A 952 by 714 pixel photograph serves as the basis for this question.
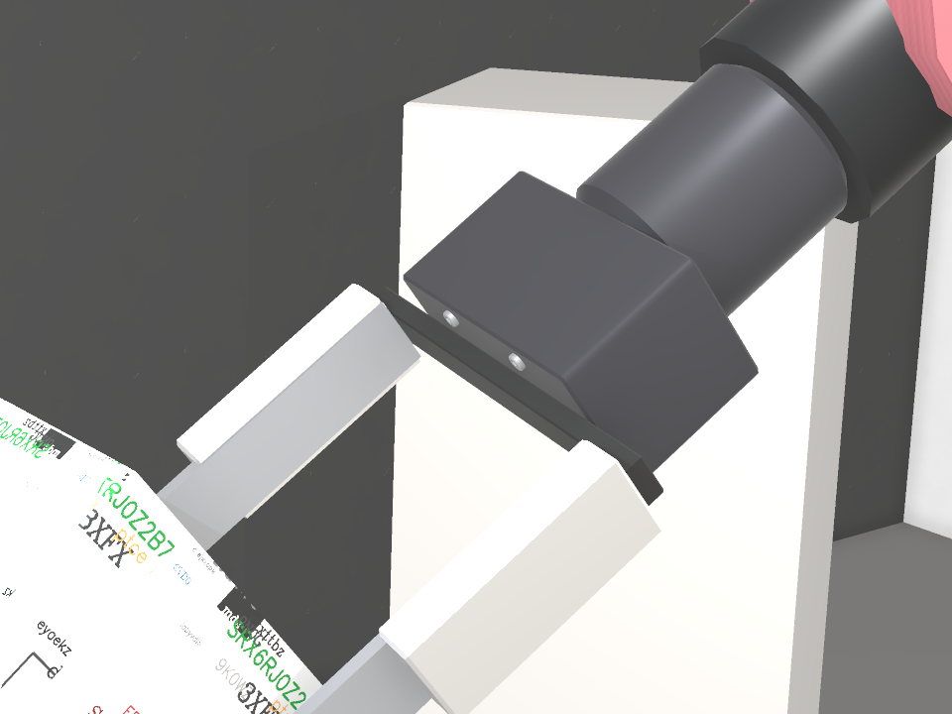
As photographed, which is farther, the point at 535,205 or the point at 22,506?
the point at 535,205

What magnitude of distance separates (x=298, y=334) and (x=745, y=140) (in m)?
0.139

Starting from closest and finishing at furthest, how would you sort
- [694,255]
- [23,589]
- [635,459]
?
[23,589], [635,459], [694,255]

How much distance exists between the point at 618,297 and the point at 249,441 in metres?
0.122

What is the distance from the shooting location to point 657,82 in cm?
278.4

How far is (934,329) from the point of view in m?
4.514

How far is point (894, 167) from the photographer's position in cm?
57.9

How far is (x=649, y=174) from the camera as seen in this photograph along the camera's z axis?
56.9 centimetres

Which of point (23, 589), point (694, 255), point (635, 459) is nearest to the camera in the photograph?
point (23, 589)

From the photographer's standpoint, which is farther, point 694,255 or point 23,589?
point 694,255

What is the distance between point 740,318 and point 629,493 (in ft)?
6.517

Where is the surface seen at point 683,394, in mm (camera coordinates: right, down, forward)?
(52, 9, 555)

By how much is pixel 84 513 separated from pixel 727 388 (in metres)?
0.173

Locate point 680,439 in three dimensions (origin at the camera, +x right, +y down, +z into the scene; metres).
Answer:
(0.052, 0.021, 0.559)

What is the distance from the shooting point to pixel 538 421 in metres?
0.560

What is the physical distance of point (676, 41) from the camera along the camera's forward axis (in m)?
3.911

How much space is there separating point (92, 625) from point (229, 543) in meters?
3.060

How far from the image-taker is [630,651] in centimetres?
262.3

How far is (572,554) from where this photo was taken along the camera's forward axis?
51.9cm

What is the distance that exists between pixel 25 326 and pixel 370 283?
626 millimetres

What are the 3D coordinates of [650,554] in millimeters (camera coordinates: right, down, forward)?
(204, 232, 2587)

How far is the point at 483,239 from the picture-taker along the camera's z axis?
0.592 m
